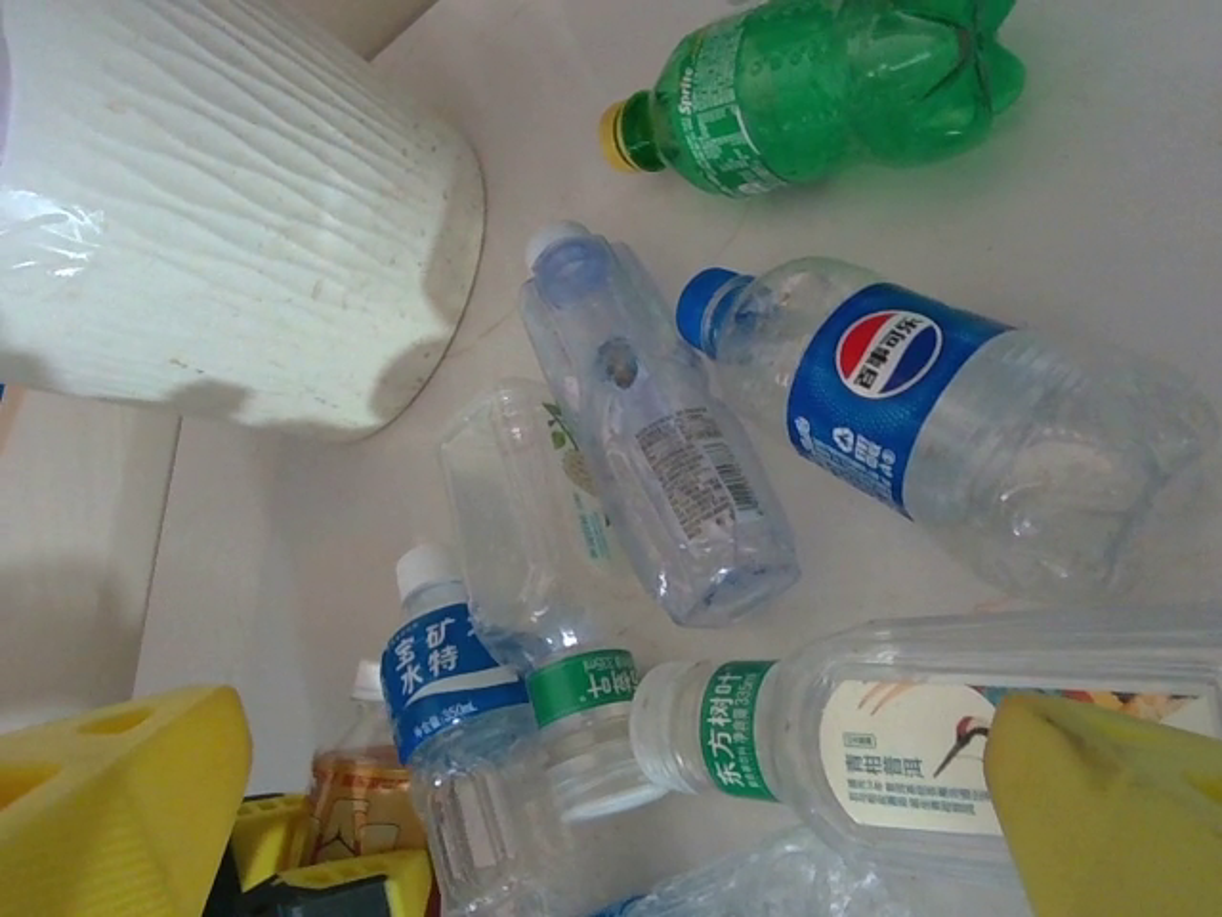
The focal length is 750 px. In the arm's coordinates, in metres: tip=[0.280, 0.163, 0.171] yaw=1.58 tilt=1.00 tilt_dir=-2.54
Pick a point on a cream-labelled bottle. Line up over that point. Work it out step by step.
Cream-labelled bottle: at (917, 736)
Spot straight below the gripper: (911, 715)
Gap right in the picture ≈ 0.001 m
Gap up in the picture ≈ -0.005 m
Picture right, in the arm's axes = (cos(yaw), sin(yaw)) = (cos(1.58), sin(1.58)) = (-0.009, 1.000)
Picture up, in the arm's axes = (-sin(yaw), cos(yaw)) = (-1.000, -0.009)
Move = gap right × picture right + gap up × picture up = 0.001 × (-0.009, 1.000) + (-0.005) × (-1.000, -0.009) = (0.005, 0.001) m
Target = tip + move = (0.280, 0.163) + (0.005, 0.001) = (0.285, 0.164) m
Length of the move = √(0.005² + 0.001²) = 0.005 m
Lined up before the move (within 0.02 m)? 0.005 < 0.02, so yes
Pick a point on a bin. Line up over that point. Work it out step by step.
Bin: at (230, 211)
Spot straight below the gripper: (911, 715)
Gap right in the picture ≈ -0.239 m
Gap up in the picture ≈ 0.201 m
Picture right, in the arm's axes = (cos(yaw), sin(yaw)) = (cos(1.58), sin(1.58)) = (-0.009, 1.000)
Picture up, in the arm's axes = (-sin(yaw), cos(yaw)) = (-1.000, -0.009)
Move = gap right × picture right + gap up × picture up = -0.239 × (-0.009, 1.000) + 0.201 × (-1.000, -0.009) = (-0.199, -0.241) m
Target = tip + move = (0.280, 0.163) + (-0.199, -0.241) = (0.081, -0.078) m
Length of the move = √((-0.199)² + (-0.241)²) = 0.313 m
Lined up before the move (within 0.02 m)? 0.313 ≥ 0.02, so no
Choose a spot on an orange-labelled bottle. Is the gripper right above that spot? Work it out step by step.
Orange-labelled bottle: at (363, 793)
Spot straight below the gripper: (911, 715)
Gap right in the picture ≈ -0.232 m
Gap up in the picture ≈ -0.037 m
Picture right, in the arm's axes = (cos(yaw), sin(yaw)) = (cos(1.58), sin(1.58)) = (-0.009, 1.000)
Picture up, in the arm's axes = (-sin(yaw), cos(yaw)) = (-1.000, -0.009)
Move = gap right × picture right + gap up × picture up = -0.232 × (-0.009, 1.000) + (-0.037) × (-1.000, -0.009) = (0.039, -0.232) m
Target = tip + move = (0.280, 0.163) + (0.039, -0.232) = (0.319, -0.069) m
Length of the move = √(0.039² + (-0.232)²) = 0.235 m
Lined up (within 0.02 m)? 0.235 ≥ 0.02, so no
